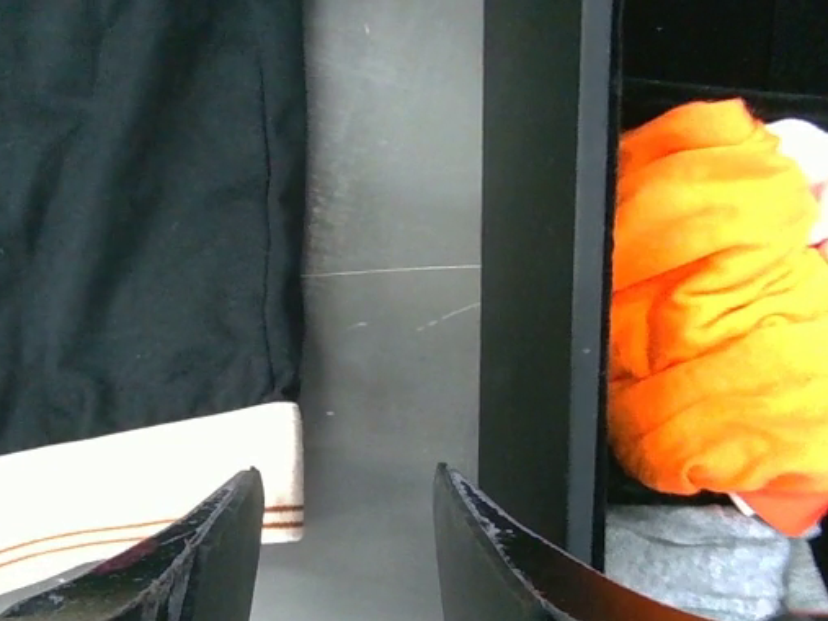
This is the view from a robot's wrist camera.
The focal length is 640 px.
1. Which side would I find the black fabric at pixel <72, 175> on relative to my fingers, left or right?
left
2. How far is the black fabric at pixel <72, 175> in front of your fingers, counting only the gripper's forward direction, in inches? Number only.
3.1
